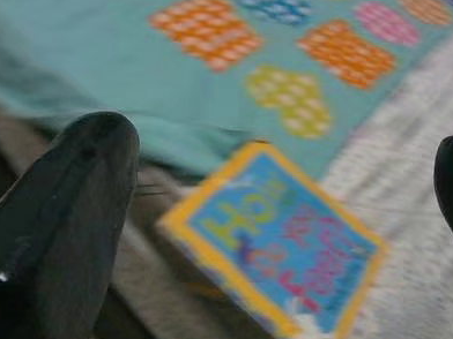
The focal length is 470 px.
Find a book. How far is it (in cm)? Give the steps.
Position in the image: (279, 243)
Opposite edges: (207, 178), (356, 315)
Span in the image = sqrt((356 - 207)**2 + (315 - 178)**2) = 202 px
True span ~ 18.5 cm
Distance = focal length * true span / span in the image = 470 * 18.5 / 202 = 43.0 cm
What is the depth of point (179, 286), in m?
0.451
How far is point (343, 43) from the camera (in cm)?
74.3
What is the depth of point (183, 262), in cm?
41.7
